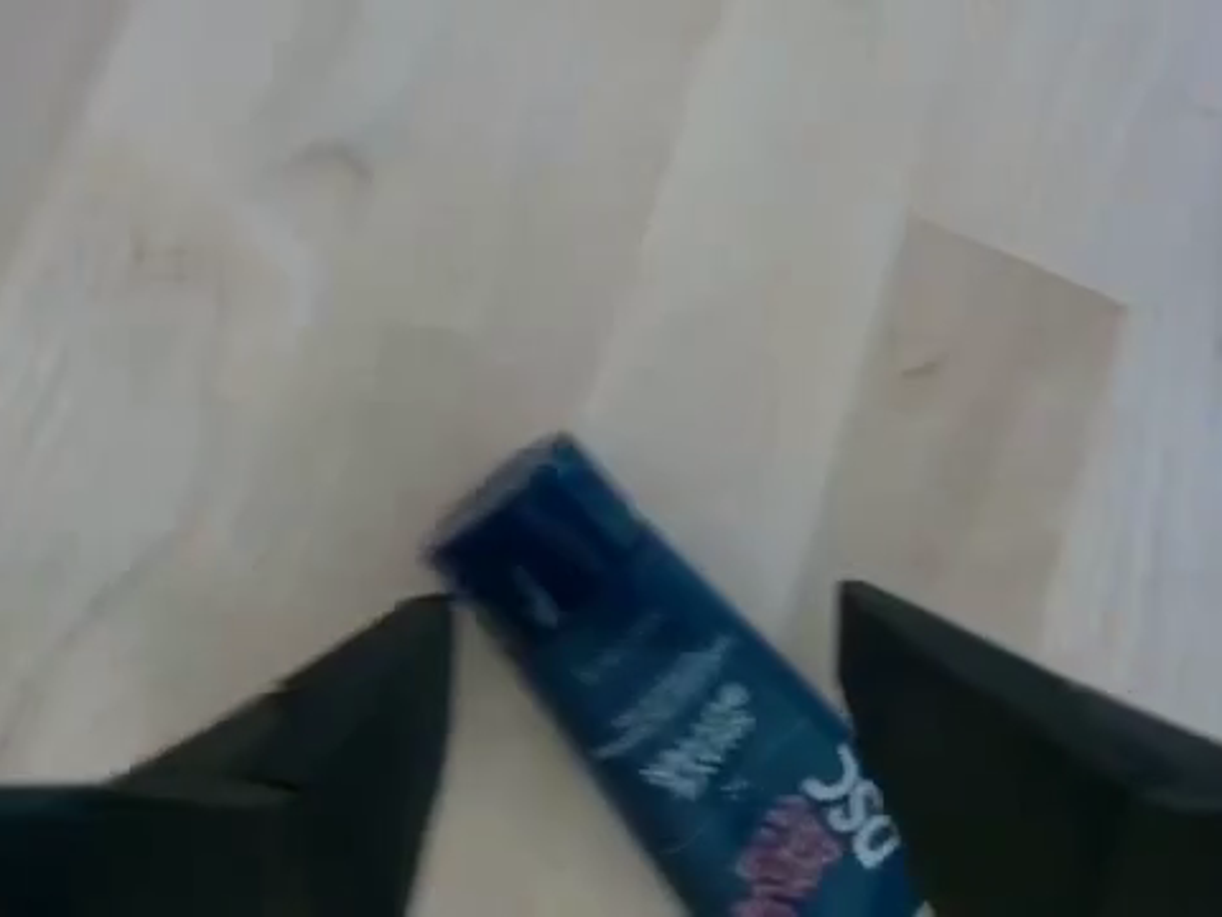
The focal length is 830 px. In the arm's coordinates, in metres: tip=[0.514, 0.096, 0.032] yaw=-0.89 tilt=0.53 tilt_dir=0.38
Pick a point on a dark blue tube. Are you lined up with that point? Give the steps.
Dark blue tube: at (665, 694)
Spot straight below the gripper: (640, 612)
Offset right in the image ≈ 0.002 m
Offset up in the image ≈ -0.010 m
Image right, in the arm's axes = (cos(yaw), sin(yaw)) = (cos(-0.89), sin(-0.89)) = (0.629, -0.777)
Image up, in the arm's axes = (-sin(yaw), cos(yaw)) = (0.777, 0.629)
Move = offset right · image right + offset up · image up = 0.002 · (0.629, -0.777) + (-0.010) · (0.777, 0.629) = (-0.007, -0.008) m
New position = tip + move = (0.514, 0.096) + (-0.007, -0.008) = (0.507, 0.088) m
Length of the move = √((-0.007)² + (-0.008)²) = 0.011 m
Lined up (within 0.02 m)? 0.011 < 0.02, so yes
